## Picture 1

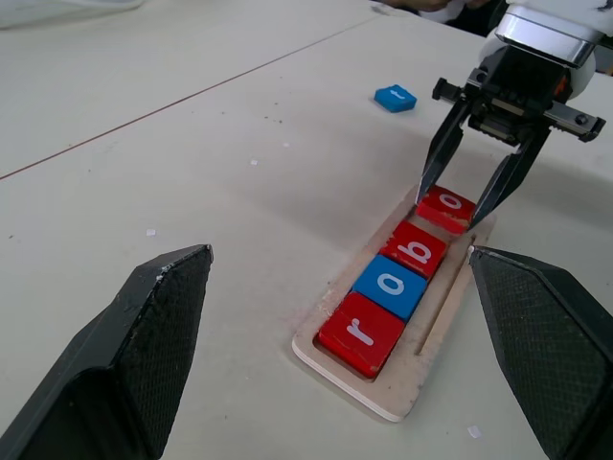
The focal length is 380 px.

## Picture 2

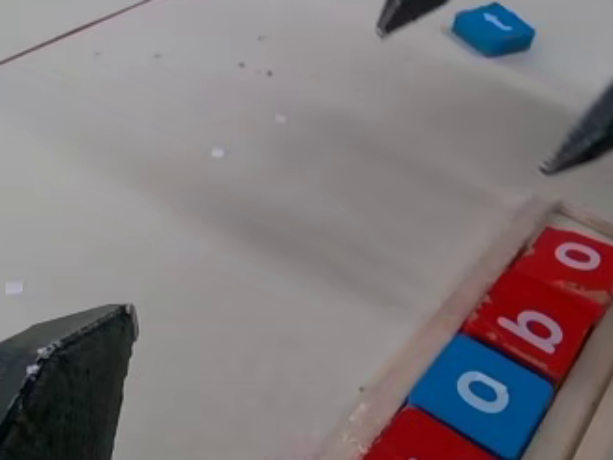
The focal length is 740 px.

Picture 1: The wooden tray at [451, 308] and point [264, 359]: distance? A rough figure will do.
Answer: Roughly 10 cm.
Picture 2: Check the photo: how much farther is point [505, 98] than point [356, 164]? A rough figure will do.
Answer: By about 5 cm.
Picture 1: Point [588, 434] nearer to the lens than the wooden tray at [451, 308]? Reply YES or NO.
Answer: YES
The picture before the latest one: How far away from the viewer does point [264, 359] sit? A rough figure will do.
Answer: About 16 cm from the camera.
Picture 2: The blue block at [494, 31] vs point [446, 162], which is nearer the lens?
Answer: I'd say point [446, 162].
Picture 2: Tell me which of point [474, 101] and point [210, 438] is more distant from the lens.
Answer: Point [474, 101].
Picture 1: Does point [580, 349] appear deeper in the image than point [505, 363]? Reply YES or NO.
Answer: NO
